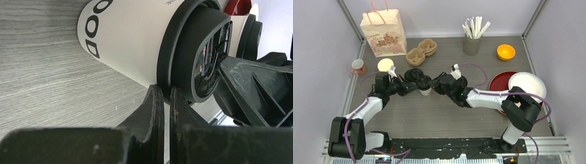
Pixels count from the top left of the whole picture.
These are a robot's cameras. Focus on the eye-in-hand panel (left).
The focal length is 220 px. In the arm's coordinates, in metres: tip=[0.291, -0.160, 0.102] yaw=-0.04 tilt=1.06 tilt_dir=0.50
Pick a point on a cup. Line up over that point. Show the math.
Cup: at (131, 41)
Where the gripper would land: (139, 82)
Offset right in the picture ≈ 0.004 m
Offset up in the picture ≈ 0.029 m
Picture right, in the arm's axes = (cos(yaw), sin(yaw)) = (cos(-0.04), sin(-0.04)) = (0.999, -0.040)
Picture up, in the arm's axes = (-sin(yaw), cos(yaw)) = (0.040, 0.999)
Move = offset right · picture right + offset up · picture up = 0.004 · (0.999, -0.040) + 0.029 · (0.040, 0.999) = (0.005, 0.029) m
Target = tip + move = (0.291, -0.160) + (0.005, 0.029) = (0.296, -0.131) m
Distance to move = √(0.005² + 0.029²) = 0.029 m
Lined up already (within 0.02 m)? 0.029 ≥ 0.02, so no
